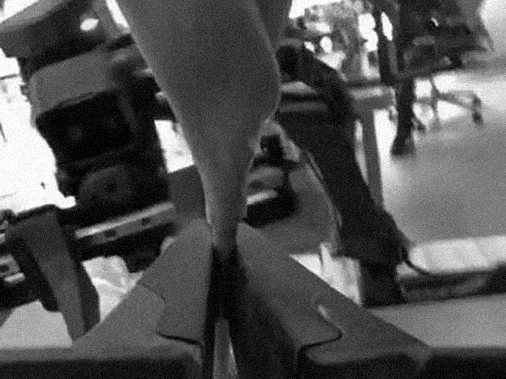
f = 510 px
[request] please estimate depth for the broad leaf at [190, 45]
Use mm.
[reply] 79
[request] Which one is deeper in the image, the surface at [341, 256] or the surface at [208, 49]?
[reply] surface at [341, 256]
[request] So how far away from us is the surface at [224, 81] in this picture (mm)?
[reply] 82
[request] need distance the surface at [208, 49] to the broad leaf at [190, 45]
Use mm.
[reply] 3
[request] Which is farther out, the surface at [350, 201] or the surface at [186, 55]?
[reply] surface at [350, 201]
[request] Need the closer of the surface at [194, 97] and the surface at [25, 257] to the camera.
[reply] surface at [194, 97]
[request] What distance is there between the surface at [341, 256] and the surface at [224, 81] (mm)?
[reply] 726
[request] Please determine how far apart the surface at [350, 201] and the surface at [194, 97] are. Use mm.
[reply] 623
